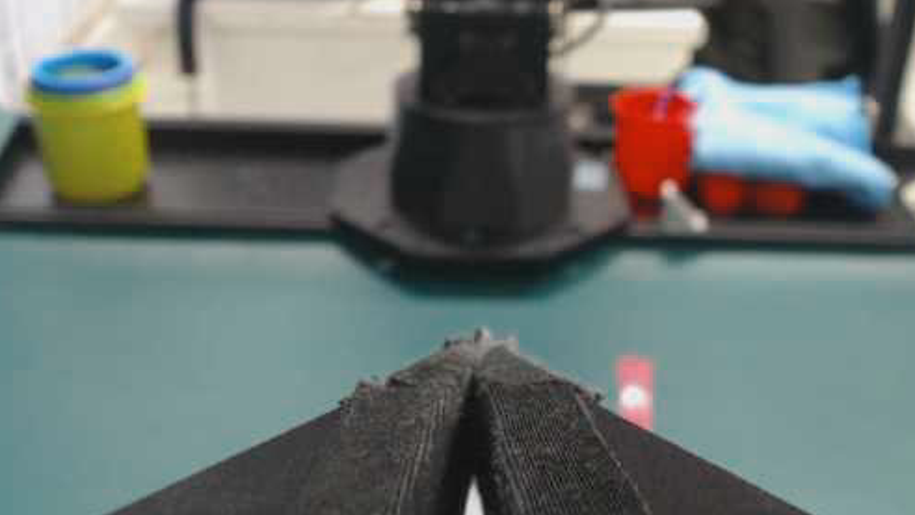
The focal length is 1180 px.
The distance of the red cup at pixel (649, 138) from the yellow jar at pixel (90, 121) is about 15.4 in.
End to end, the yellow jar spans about 4.5 in.
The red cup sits 33.3 in from the camera.
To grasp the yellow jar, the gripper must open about 2.9 in.
